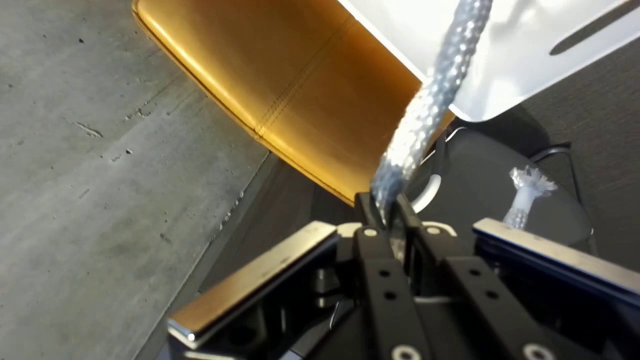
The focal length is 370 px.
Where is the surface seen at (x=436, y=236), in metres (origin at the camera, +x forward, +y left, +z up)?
(0.126, -0.040, -0.019)

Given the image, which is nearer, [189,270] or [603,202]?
[189,270]

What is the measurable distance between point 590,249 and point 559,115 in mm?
533

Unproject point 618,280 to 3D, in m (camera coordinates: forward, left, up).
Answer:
(0.095, -0.078, -0.026)

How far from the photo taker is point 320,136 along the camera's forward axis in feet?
1.35

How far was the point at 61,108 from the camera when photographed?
1.222 ft

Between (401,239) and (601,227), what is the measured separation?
189.9 cm

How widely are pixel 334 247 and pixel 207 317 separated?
0.05m

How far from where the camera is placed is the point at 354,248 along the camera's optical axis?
4.91 inches

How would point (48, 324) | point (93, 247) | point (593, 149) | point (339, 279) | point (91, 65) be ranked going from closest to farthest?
1. point (339, 279)
2. point (48, 324)
3. point (93, 247)
4. point (91, 65)
5. point (593, 149)

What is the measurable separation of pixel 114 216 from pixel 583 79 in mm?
1445

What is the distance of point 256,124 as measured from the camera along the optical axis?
0.39m

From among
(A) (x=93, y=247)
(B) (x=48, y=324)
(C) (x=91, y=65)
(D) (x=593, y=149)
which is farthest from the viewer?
(D) (x=593, y=149)

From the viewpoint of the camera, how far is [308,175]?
15.95 inches

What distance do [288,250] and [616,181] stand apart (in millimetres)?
1765

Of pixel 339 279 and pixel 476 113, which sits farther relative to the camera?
pixel 476 113

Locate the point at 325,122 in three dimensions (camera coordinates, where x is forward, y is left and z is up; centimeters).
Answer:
(42.0, -0.7, 6.7)

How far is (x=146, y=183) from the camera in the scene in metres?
0.39

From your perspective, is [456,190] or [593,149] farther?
[593,149]

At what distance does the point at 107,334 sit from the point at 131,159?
0.17m

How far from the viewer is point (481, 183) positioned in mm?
1021

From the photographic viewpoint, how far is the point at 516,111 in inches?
54.39

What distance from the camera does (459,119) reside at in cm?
103.1
